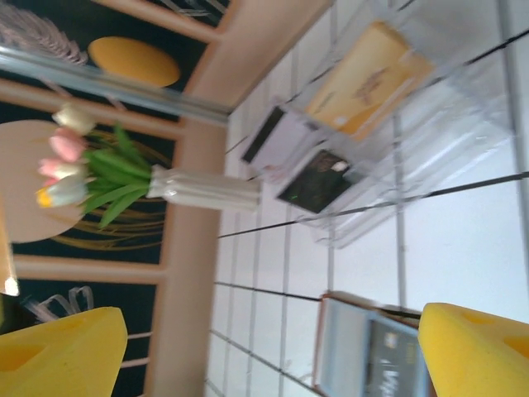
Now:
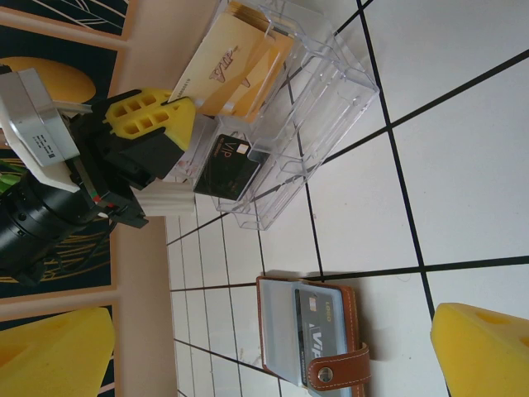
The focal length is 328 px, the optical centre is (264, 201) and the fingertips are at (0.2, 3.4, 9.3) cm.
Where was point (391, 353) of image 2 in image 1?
out of view
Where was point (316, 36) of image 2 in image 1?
[448, 64]
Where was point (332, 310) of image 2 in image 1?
[416, 353]
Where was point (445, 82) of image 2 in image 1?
out of view
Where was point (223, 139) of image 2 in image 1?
[323, 154]
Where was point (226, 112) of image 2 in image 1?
[334, 128]
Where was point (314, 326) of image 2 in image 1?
[388, 363]
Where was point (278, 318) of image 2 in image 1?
[343, 342]
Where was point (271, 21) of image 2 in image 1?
[413, 45]
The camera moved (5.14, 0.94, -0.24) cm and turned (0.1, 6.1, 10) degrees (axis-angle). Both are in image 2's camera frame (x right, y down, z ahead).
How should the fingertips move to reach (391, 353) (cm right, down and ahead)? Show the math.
In image 1: out of view, so can't triangulate
Estimated depth ≈ 23.0 cm
Right of the camera ≈ 9.0 cm
Down from the camera ≈ 10.8 cm
Offset = (right, down, depth) - fingertips = (9.0, 10.8, 23.0) - (0.2, 3.4, 9.3) = (8.8, 7.4, 13.7) cm
Between the fingers? no
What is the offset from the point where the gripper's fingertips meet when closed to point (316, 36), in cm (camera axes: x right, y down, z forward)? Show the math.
In image 1: (448, 64)
Lens distortion: small
Corrected for the turn = (448, 64) rotated by (-0.1, -6.1, -10) degrees = (380, 46)
Disparity in x = 380 - 316 = 64 px
Pixels from centre = 380 - 264 = 116 px
Depth = (focal length × move right - pixels from centre × move ahead) / disparity = (328 × 5.14 - 116 × (-0.24)) / 64 = (1685.92 - (-27.84)) / 64 = 1713.76 / 64 = 26.8 cm
Right of the camera ≈ 4.3 cm
Down from the camera ≈ -13.6 cm
Offset = (right, down, depth) - fingertips = (4.3, -13.6, 26.8) - (0.2, 3.4, 9.3) = (4.1, -17.0, 17.5) cm
Between the fingers? no
